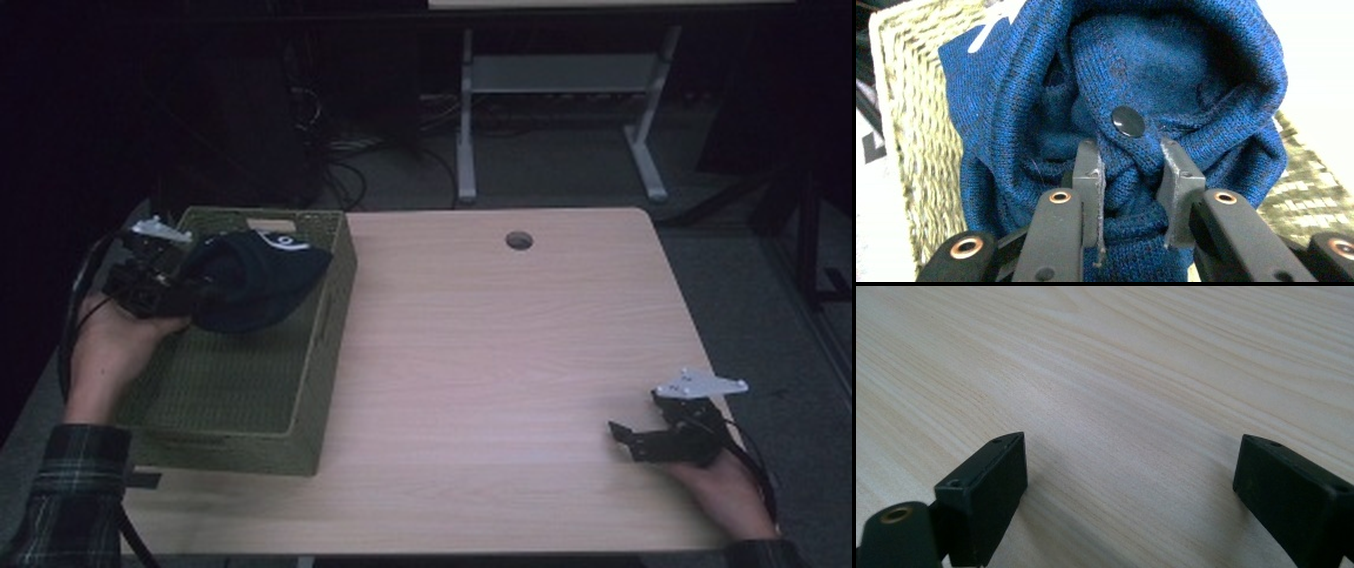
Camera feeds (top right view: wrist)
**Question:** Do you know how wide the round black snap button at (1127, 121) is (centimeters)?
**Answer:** 1.1 cm

